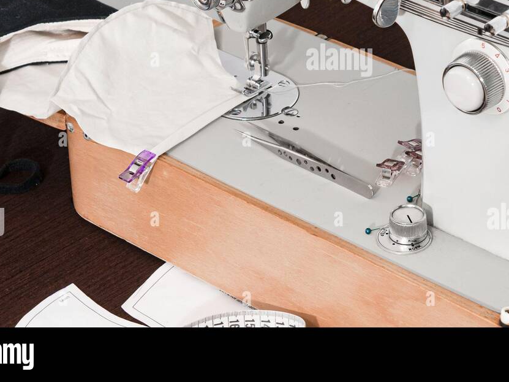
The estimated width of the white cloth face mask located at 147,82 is 13 cm.
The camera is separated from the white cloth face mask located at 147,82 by 141 cm.
